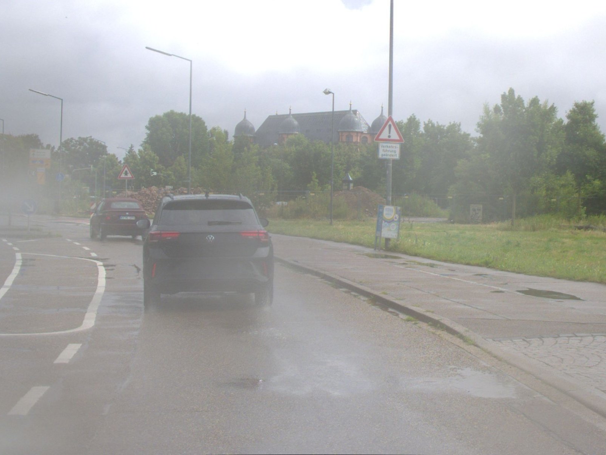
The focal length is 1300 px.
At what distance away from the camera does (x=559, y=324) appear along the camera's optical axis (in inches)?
557

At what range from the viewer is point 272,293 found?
16724mm

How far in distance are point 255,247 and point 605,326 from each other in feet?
15.7

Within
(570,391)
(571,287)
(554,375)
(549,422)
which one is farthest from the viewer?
(571,287)

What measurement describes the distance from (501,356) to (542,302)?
4.84 meters

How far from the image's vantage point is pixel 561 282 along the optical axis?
70.0 ft

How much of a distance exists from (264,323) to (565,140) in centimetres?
4967

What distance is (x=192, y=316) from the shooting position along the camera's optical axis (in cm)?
1648

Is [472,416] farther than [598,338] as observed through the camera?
No

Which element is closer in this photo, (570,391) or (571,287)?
(570,391)

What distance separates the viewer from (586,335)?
13496 millimetres

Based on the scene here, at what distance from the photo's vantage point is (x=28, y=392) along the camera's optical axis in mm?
10030

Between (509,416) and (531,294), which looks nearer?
(509,416)

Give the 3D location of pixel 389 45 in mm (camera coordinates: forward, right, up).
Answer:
(35591, 2363, 4956)

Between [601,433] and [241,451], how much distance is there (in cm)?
235

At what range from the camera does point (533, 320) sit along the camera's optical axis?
14.5 m

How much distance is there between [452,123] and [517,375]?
2490cm

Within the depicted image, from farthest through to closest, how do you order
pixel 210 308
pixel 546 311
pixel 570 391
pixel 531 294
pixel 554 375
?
1. pixel 531 294
2. pixel 210 308
3. pixel 546 311
4. pixel 554 375
5. pixel 570 391

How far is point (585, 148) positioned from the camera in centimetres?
7273

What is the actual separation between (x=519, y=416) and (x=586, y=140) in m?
66.7

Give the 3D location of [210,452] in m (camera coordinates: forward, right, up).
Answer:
(7.66, -0.55, -1.32)

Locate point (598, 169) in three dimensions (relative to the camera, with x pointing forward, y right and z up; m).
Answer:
(72.29, 16.46, 3.20)

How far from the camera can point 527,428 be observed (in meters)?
8.72
